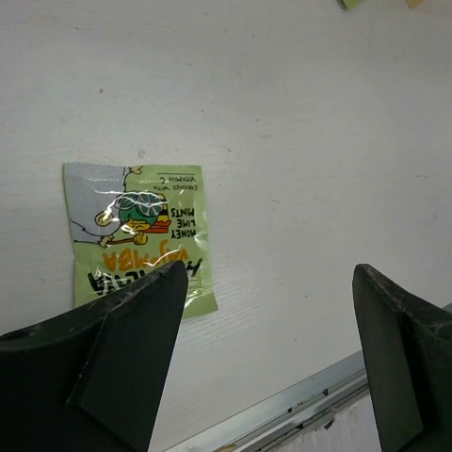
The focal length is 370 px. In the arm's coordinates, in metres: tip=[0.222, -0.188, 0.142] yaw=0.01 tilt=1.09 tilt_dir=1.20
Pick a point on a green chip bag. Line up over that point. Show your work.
Green chip bag: at (136, 217)
Going straight down, the gripper lands at: (165, 266)
Offset right in the picture ≈ -0.023 m
Offset up in the picture ≈ 0.032 m
Picture right, in the arm's axes = (cos(yaw), sin(yaw)) = (cos(0.01), sin(0.01)) = (1.000, 0.010)
Picture up, in the arm's axes = (-sin(yaw), cos(yaw)) = (-0.010, 1.000)
Move = offset right × picture right + offset up × picture up = -0.023 × (1.000, 0.010) + 0.032 × (-0.010, 1.000) = (-0.023, 0.032) m
New position = tip + move = (0.222, -0.188) + (-0.023, 0.032) = (0.199, -0.156) m
Distance to move = √((-0.023)² + 0.032²) = 0.039 m
Lined up before the move (within 0.02 m)? 0.039 ≥ 0.02, so no
